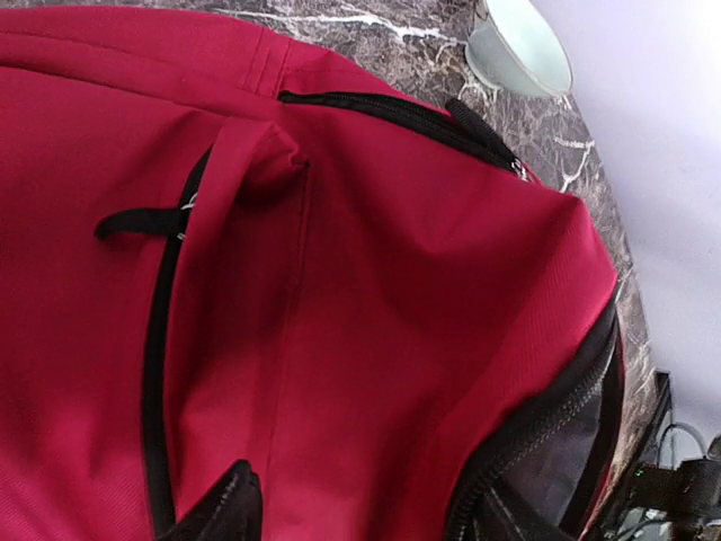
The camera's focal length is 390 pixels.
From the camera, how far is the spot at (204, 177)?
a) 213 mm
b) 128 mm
b)
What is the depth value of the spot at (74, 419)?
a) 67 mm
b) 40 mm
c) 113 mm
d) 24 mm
c)
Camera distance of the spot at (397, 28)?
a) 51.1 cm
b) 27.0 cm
b)
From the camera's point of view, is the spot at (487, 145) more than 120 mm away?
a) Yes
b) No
a)
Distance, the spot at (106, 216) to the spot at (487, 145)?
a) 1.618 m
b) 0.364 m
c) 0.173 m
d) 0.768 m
c)
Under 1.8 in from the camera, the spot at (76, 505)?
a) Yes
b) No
b)
